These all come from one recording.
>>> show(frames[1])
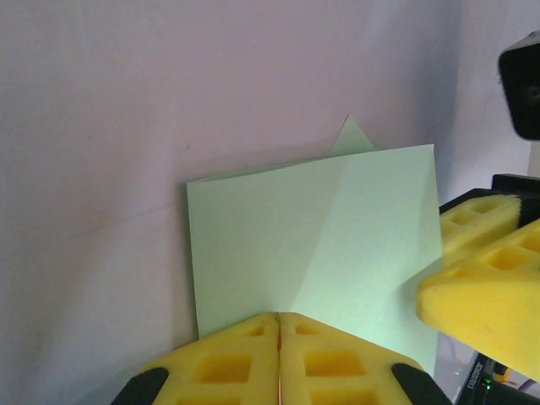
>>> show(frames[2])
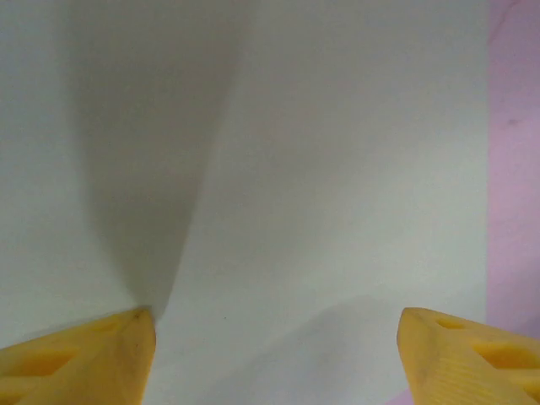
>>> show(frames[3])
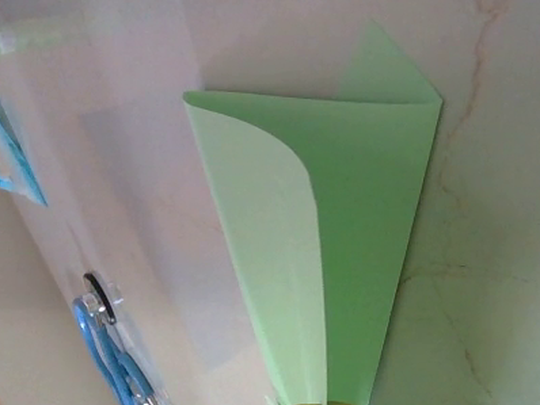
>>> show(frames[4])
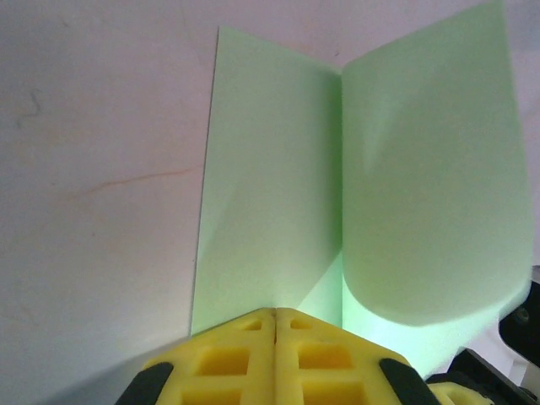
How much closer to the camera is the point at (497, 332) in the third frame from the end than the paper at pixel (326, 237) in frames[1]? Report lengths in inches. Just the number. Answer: 1.2
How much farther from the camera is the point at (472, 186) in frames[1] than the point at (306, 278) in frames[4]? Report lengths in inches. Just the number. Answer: 6.3
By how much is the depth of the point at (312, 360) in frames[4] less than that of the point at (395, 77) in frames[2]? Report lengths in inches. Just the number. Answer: 0.9
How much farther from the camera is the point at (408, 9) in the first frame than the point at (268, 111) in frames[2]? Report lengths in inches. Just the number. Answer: 2.0
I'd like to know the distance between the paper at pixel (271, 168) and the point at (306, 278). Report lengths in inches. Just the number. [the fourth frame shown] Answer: 1.5
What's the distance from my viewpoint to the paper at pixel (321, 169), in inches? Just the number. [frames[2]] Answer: 3.9
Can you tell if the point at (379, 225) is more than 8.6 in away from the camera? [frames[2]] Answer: no
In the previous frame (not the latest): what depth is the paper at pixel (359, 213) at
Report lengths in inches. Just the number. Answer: 3.7
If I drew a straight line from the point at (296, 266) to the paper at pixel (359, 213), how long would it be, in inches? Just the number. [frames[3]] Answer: 1.4
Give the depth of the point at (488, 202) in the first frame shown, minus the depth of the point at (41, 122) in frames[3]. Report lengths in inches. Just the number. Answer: -7.3
